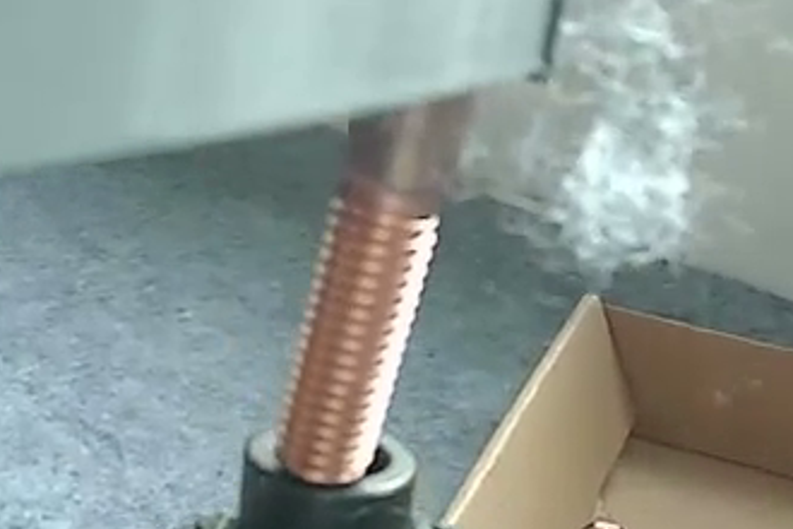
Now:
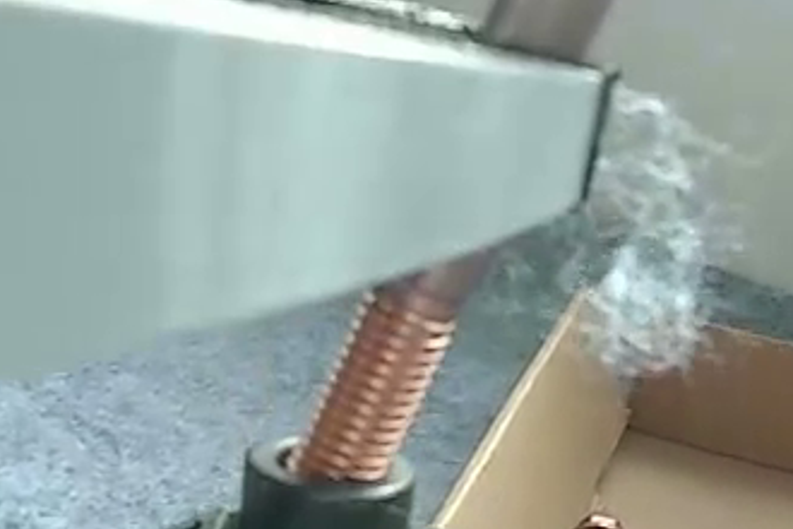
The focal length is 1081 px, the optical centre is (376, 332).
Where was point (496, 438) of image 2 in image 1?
[499, 443]
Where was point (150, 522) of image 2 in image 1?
[153, 526]
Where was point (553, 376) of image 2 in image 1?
[557, 382]
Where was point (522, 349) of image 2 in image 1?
[525, 355]
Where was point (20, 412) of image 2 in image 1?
[24, 416]
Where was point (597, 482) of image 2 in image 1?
[601, 488]
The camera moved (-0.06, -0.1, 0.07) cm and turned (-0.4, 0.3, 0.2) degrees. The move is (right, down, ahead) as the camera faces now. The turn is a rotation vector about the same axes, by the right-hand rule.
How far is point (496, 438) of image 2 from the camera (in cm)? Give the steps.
In image 1: (499, 443)
Lens distortion: small
With the camera's turn undone = (499, 443) rotated by (0.4, -0.3, -0.2) degrees = (494, 435)
Shift in y = 435 - 438 = -3 px, too small to triangulate
Depth by eye ≈ 29.4 cm
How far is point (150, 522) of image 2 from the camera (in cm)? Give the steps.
In image 1: (153, 526)
Lens distortion: small
With the camera's turn undone = (153, 526) rotated by (0.4, -0.3, -0.2) degrees = (148, 519)
Shift in y = 519 - 522 = -3 px, too small to triangulate
Depth by eye ≈ 34.0 cm
